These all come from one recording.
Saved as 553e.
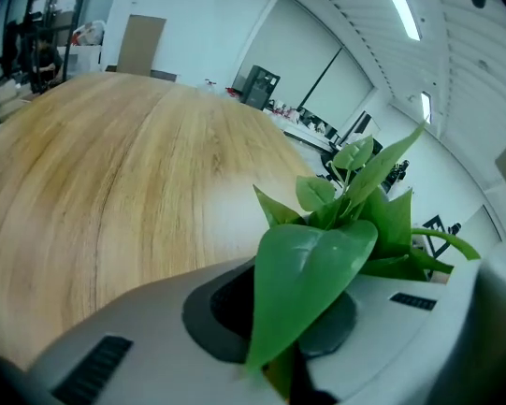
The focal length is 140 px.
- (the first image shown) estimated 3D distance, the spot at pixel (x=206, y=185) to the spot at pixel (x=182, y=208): 0.062 m
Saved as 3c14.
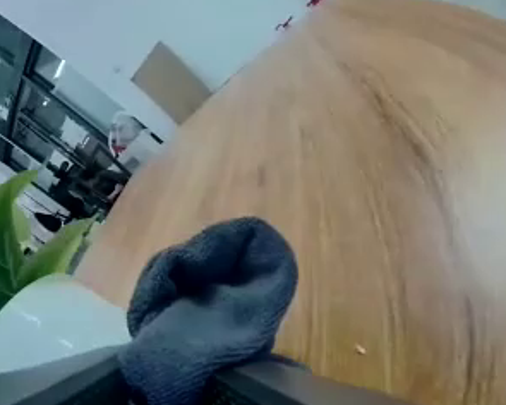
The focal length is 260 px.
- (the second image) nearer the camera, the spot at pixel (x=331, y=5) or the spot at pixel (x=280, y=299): the spot at pixel (x=280, y=299)
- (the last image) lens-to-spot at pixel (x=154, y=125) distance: 3.286 m
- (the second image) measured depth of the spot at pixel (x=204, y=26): 2.469 m
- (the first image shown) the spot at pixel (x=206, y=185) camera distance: 0.237 m
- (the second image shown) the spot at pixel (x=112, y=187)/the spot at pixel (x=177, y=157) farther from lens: the spot at pixel (x=112, y=187)
